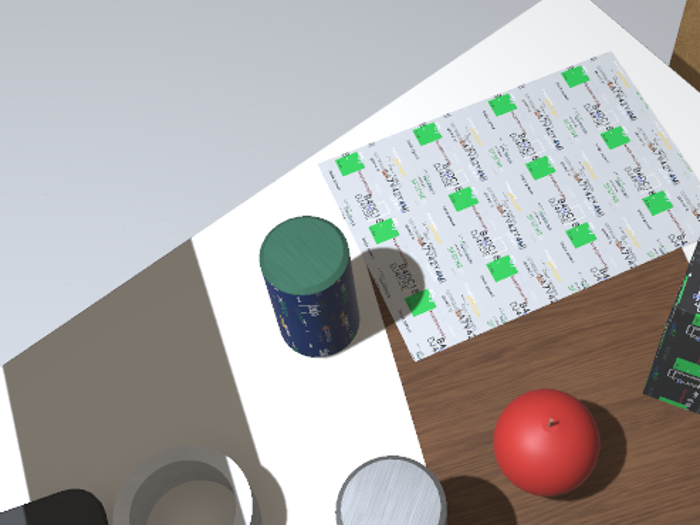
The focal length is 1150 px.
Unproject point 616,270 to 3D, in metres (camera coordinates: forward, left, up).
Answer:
(0.952, -0.224, -0.007)

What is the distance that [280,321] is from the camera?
90.1 cm

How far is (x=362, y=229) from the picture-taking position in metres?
0.989

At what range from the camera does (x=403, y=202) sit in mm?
999

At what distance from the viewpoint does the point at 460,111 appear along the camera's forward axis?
104.0cm

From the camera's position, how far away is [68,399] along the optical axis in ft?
3.078

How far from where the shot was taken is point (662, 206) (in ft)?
3.206

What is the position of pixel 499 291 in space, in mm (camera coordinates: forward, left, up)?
(951, -124, -24)

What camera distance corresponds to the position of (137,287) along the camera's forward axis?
0.981 metres

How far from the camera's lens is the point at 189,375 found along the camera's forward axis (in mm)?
940

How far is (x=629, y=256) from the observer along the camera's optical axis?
95.7cm

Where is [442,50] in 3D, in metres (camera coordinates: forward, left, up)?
(1.864, -0.150, 0.347)
